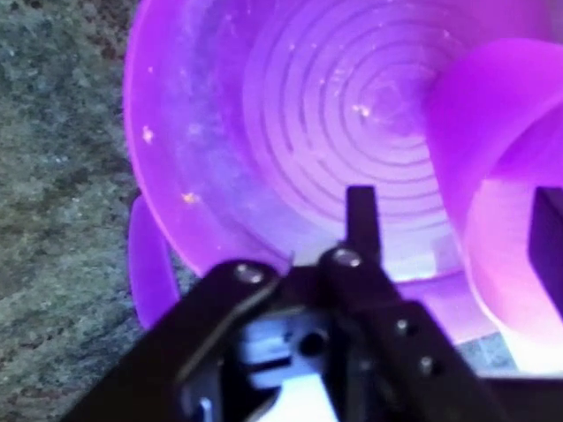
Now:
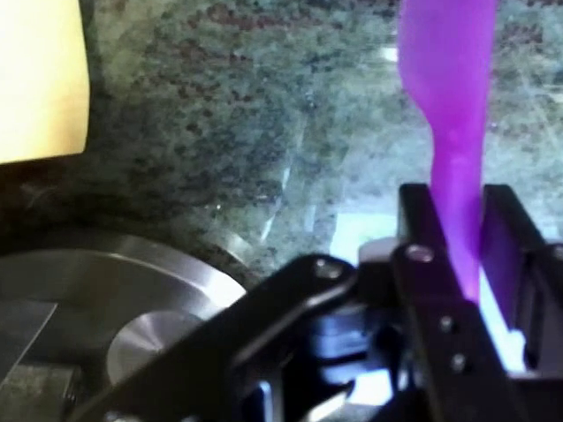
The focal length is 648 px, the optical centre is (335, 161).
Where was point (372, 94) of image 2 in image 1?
hidden
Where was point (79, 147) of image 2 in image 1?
out of view
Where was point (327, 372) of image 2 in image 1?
on the gripper
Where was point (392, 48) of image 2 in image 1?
hidden
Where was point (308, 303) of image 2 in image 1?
on the gripper
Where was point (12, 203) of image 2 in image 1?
out of view
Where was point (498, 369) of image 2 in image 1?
on the gripper
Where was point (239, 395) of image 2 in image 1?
on the gripper
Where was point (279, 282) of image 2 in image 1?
on the gripper
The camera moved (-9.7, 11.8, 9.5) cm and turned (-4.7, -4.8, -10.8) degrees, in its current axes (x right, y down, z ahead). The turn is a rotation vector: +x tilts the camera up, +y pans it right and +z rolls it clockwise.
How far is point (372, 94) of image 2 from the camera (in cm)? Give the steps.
Same point in image 1: hidden, so can't triangulate
Depth by eye ≈ 26.1 cm
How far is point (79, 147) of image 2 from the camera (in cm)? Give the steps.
Same point in image 1: out of view, so can't triangulate
Depth by eye ≈ 26.1 cm
